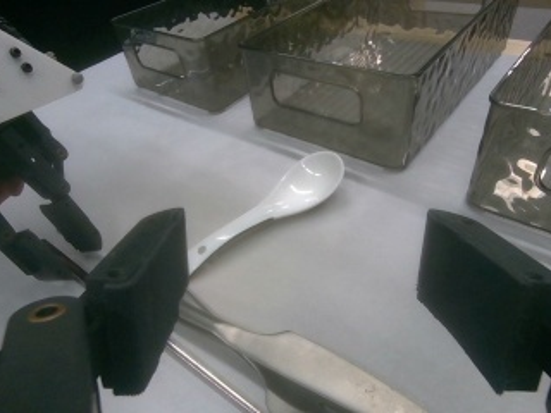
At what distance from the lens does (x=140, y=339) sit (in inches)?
2.57

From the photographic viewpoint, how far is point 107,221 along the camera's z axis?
28.4 centimetres

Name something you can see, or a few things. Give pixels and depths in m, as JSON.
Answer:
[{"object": "bins", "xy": [371, 78], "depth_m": 0.246}]

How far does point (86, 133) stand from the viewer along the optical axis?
1.281 ft

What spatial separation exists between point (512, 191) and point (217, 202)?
0.640ft

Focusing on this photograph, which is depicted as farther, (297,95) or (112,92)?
(112,92)

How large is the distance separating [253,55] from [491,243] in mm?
264

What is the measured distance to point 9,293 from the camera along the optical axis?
0.802ft

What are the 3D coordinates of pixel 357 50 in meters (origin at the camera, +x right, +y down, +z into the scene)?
(0.098, -0.187, 0.449)

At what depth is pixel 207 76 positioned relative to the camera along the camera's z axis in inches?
14.12

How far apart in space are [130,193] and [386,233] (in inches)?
8.01

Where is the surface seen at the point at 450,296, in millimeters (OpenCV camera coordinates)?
(42, 22, 90)

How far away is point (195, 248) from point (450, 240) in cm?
17.9

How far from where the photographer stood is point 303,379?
0.18 meters

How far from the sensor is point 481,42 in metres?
0.32

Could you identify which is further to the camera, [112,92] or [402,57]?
[112,92]

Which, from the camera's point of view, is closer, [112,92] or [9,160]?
[9,160]

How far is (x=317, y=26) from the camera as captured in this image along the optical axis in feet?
1.26
